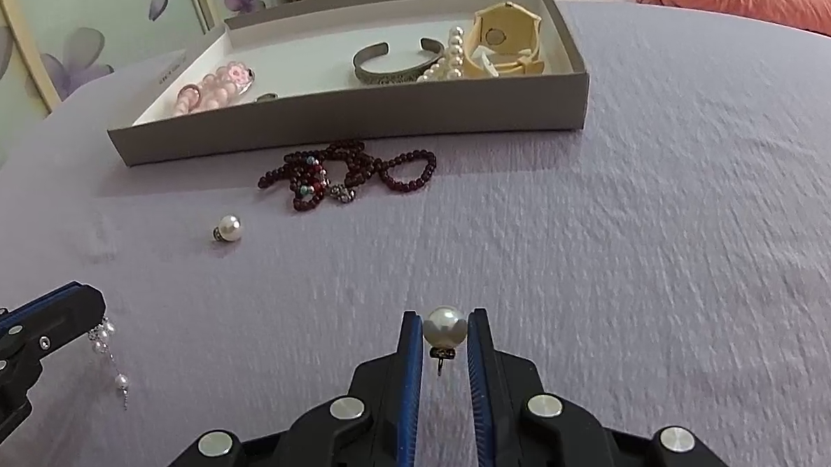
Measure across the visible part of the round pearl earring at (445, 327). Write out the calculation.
Physical size ≈ 1.6 cm
Opposite edges: (445, 306), (445, 362)
Apparent size = 362 - 306 = 56 px
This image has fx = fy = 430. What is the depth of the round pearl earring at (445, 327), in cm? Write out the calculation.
Depth = focal length * physical size / apparent size = 430 * 1.6 / 56 = 12.3 cm
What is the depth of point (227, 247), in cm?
19.0
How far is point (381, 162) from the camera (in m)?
0.212
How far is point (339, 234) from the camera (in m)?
0.187
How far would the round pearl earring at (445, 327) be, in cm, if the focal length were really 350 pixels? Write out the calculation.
Depth = focal length * physical size / apparent size = 350 * 1.6 / 56 = 10.0 cm
